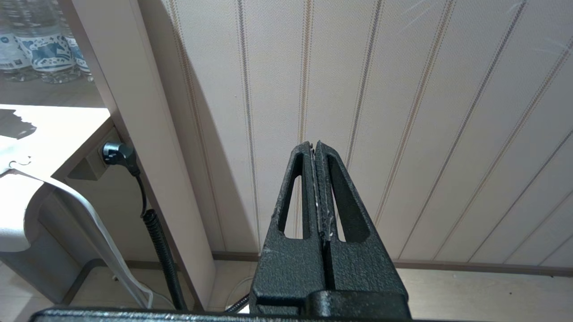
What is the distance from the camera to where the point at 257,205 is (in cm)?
86.6

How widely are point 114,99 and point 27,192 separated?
0.540ft

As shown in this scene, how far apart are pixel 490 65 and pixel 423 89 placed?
0.439 feet

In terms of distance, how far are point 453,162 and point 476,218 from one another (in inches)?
10.26

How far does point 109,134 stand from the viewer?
0.427 meters

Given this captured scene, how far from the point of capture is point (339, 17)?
0.529 meters

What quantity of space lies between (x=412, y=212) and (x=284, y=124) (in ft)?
1.585

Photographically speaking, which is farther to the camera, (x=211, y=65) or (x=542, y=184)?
(x=542, y=184)

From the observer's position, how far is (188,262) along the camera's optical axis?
73.1 centimetres

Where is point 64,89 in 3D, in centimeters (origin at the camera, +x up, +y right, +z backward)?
(12.5, -38.8, -49.2)

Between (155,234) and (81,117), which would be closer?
(81,117)

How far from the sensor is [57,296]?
0.897 m

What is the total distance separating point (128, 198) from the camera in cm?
82.3

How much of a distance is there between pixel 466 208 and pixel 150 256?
3.427 ft

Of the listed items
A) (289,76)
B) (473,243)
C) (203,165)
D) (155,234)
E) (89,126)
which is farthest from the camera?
(473,243)

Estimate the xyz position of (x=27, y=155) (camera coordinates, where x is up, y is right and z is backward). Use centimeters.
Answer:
(0.8, -32.5, -35.4)

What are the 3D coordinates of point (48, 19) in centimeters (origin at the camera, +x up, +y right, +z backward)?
(22.1, -37.2, -44.1)

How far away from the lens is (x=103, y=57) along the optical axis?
39.0cm

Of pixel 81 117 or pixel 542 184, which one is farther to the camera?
pixel 542 184

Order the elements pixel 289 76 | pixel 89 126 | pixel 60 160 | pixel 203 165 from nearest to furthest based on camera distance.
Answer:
1. pixel 60 160
2. pixel 89 126
3. pixel 289 76
4. pixel 203 165

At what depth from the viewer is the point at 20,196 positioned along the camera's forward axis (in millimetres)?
308

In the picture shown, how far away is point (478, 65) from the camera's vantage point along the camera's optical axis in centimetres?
58.0

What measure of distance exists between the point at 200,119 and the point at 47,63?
0.288 m
